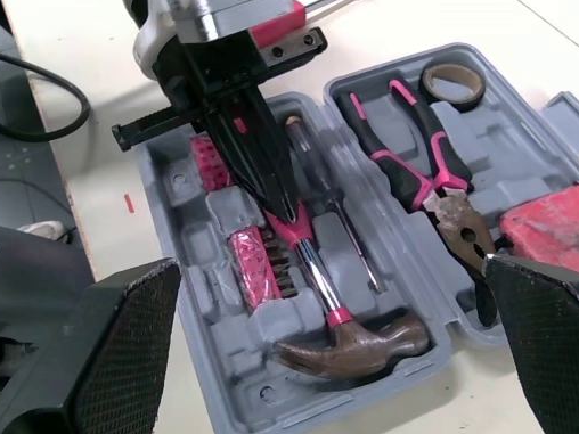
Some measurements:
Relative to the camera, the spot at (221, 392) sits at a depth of 20.9 cm.
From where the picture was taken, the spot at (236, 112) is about 23.5 cm away.
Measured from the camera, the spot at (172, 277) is 9.9 cm away.
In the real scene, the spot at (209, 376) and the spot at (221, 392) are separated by 1.0 cm, point to point.
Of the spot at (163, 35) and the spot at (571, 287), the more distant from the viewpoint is the spot at (163, 35).
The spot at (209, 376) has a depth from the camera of 21.3 cm.
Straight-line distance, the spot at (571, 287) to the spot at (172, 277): 7.7 cm.
